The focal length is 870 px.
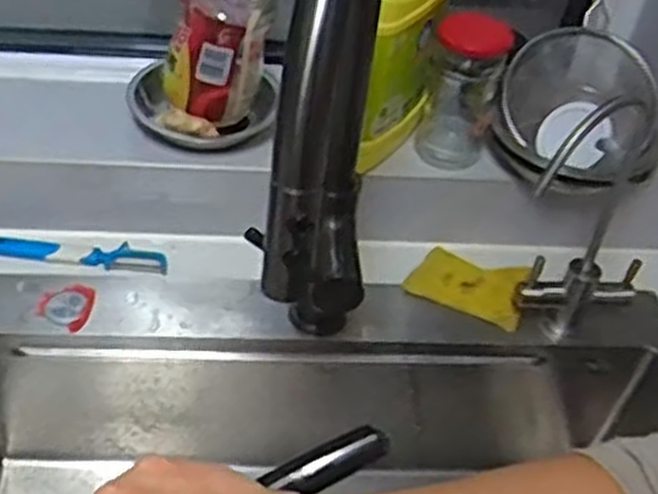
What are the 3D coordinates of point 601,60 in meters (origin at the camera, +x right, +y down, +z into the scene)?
(0.263, -0.180, 0.859)

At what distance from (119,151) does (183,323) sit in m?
0.174

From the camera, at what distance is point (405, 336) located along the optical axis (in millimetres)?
816

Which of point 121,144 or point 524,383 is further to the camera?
point 524,383

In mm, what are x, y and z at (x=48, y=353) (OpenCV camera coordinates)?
(-253, 96, 767)

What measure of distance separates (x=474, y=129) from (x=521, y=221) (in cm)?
11.4

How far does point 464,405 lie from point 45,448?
432mm

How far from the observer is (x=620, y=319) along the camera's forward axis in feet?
2.762

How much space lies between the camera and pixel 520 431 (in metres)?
0.926

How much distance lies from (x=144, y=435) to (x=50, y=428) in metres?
0.097

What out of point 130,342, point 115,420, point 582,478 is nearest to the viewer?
point 582,478

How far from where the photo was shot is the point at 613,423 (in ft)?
2.928

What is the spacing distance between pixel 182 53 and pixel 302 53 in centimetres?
40.1

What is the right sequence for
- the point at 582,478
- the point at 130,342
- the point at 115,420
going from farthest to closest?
1. the point at 115,420
2. the point at 130,342
3. the point at 582,478

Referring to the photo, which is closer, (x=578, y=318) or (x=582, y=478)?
(x=582, y=478)

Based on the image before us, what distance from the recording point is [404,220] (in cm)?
87.7

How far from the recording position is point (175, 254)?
849mm

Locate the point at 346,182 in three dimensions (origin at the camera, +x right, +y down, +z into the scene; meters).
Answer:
(0.013, -0.051, 0.701)

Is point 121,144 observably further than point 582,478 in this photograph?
Yes

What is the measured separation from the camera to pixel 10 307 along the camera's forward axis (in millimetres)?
770

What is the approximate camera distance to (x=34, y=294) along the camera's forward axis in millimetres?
782

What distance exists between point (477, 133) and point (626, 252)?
0.216 metres

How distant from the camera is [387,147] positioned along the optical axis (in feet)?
2.708
